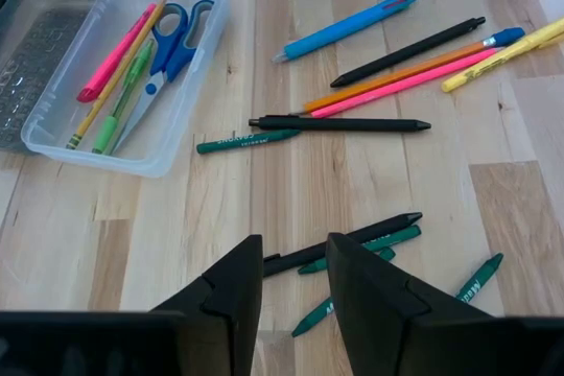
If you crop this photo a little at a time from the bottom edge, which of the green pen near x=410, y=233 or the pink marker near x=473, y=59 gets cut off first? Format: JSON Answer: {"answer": "the green pen"}
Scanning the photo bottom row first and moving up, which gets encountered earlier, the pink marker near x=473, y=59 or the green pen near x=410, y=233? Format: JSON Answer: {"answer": "the green pen"}
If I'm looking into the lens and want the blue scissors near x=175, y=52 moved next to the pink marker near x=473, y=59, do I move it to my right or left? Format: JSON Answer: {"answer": "left"}
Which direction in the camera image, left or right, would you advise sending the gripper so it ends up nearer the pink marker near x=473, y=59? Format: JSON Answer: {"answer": "right"}
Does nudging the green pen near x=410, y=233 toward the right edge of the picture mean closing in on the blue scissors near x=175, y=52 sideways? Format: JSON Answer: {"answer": "no"}
